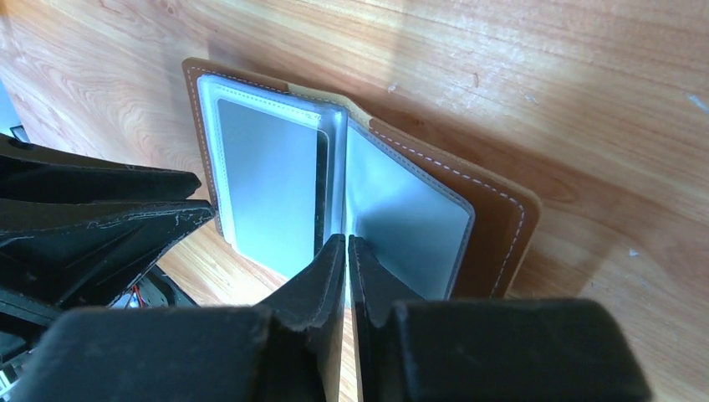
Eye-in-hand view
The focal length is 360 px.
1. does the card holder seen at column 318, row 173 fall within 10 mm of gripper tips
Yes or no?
No
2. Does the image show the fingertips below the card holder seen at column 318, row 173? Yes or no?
Yes
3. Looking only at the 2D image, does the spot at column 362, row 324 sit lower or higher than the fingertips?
Lower
